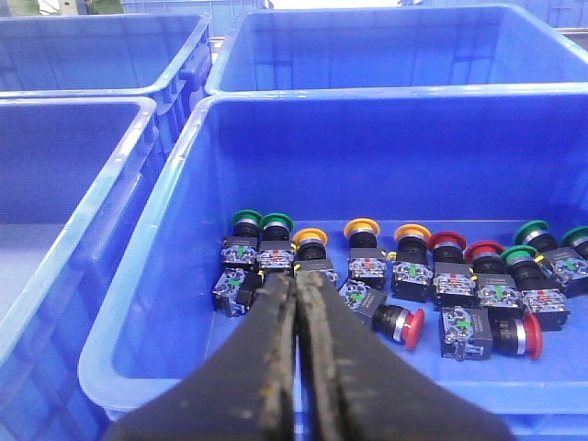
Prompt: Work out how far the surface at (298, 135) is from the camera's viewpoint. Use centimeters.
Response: 46.7 centimeters

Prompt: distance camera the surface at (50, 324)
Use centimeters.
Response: 26.5 centimeters

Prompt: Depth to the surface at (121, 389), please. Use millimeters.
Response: 203 millimeters

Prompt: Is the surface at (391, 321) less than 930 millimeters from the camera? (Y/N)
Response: Y

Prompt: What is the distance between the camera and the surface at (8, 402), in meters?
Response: 0.231 meters

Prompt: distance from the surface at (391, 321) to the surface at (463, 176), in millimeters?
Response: 191 millimeters

